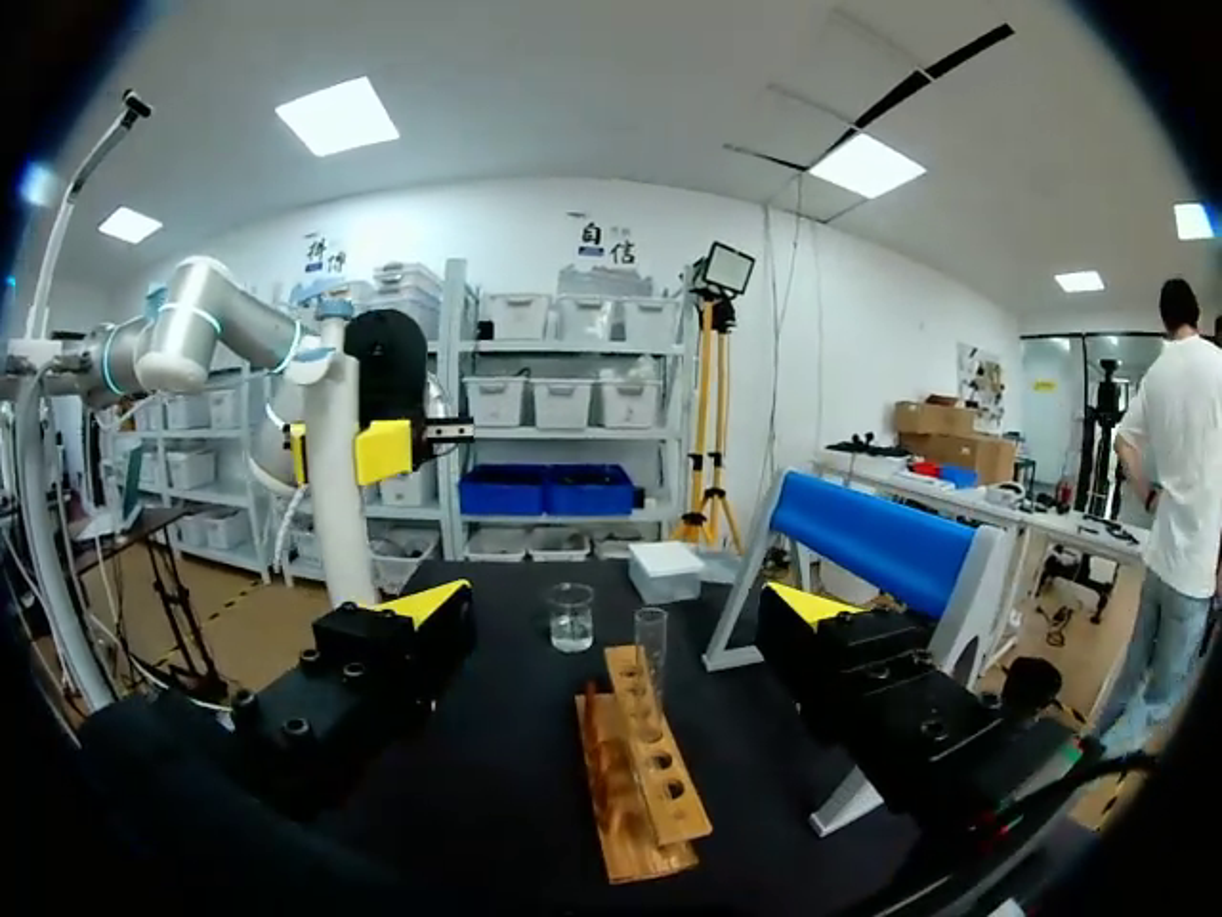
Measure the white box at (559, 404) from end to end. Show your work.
Real size ≈ 24.5 cm
Endpoints: (535, 404), (589, 404)
Size in the image = 589 - 535 = 54 px
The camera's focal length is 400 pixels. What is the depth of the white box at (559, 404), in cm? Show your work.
Depth = focal length × real size / size in the image = 400 × 24.5 / 54 = 181.5 cm
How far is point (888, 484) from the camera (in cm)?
178.4
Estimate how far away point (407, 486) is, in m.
1.851
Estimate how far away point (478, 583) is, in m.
0.699
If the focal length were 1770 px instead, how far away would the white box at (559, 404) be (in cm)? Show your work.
Depth = focal length × real size / size in the image = 1770 × 24.5 / 54 = 803.1 cm
